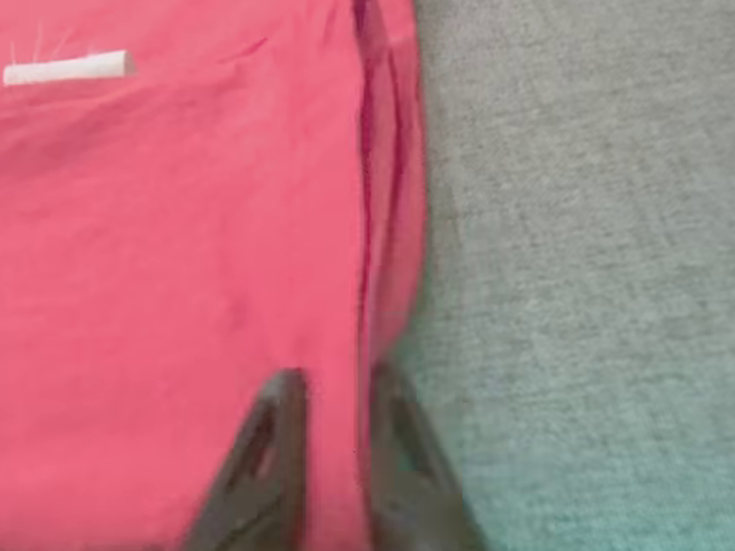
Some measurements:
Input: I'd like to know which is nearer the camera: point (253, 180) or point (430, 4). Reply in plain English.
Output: Going with point (253, 180).
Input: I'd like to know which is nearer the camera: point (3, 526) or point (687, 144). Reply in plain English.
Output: Going with point (3, 526).
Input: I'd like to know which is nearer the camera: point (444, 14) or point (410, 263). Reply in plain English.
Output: Going with point (410, 263).
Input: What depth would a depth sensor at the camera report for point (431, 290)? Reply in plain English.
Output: Roughly 0.112 metres from the viewpoint.
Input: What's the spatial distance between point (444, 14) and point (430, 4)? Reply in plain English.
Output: That's roughly 0.006 metres.
